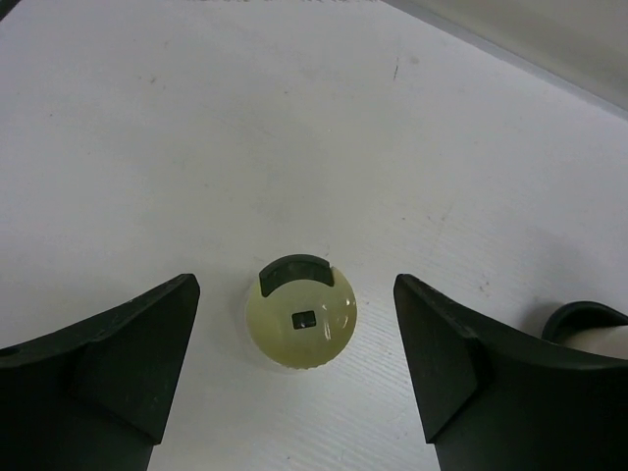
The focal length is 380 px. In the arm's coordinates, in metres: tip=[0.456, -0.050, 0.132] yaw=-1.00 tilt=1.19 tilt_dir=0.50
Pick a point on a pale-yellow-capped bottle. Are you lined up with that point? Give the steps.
Pale-yellow-capped bottle: at (301, 324)
Spot straight below the gripper: (291, 288)
Offset right in the picture ≈ 0.005 m
Offset up in the picture ≈ -0.015 m
Picture right, in the arm's axes = (cos(yaw), sin(yaw)) = (cos(-1.00), sin(-1.00)) = (0.540, -0.841)
Picture up, in the arm's axes = (-sin(yaw), cos(yaw)) = (0.841, 0.540)
Move = offset right × picture right + offset up × picture up = 0.005 × (0.540, -0.841) + (-0.015) × (0.841, 0.540) = (-0.010, -0.012) m
Target = tip + move = (0.456, -0.050) + (-0.010, -0.012) = (0.446, -0.062) m
Length of the move = √((-0.010)² + (-0.012)²) = 0.016 m
Lined up (within 0.02 m)? 0.016 < 0.02, so yes
